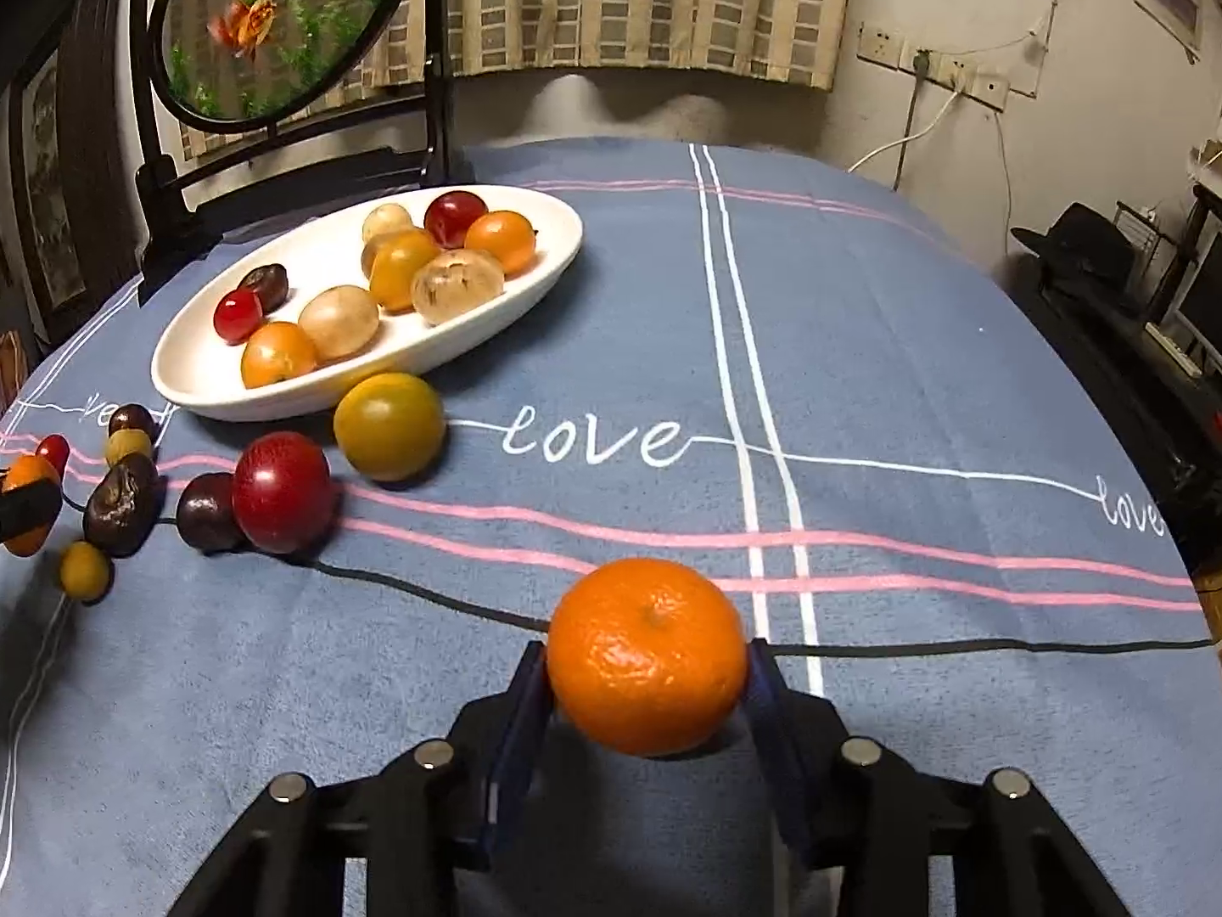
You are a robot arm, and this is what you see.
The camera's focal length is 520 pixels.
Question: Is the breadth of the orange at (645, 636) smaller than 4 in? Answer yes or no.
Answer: Yes

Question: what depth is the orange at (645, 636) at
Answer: 4 in

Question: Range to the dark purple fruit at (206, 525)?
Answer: 5 in

